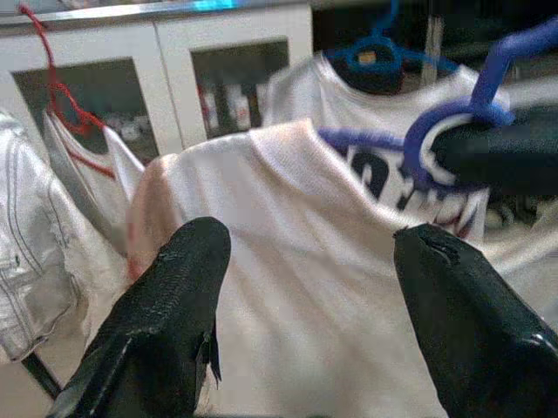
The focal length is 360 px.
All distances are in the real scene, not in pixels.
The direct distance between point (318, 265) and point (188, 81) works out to 30 inches.
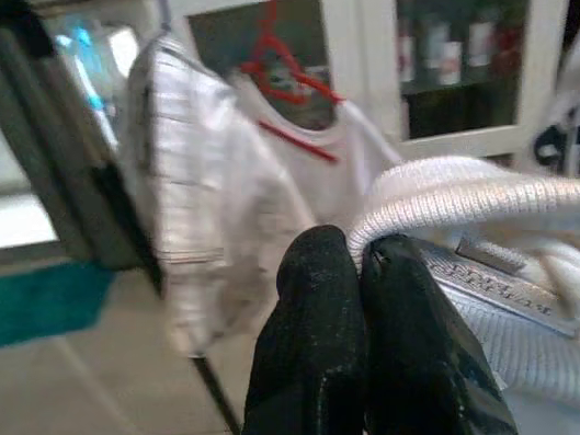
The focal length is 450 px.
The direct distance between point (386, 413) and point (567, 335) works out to 2 inches.
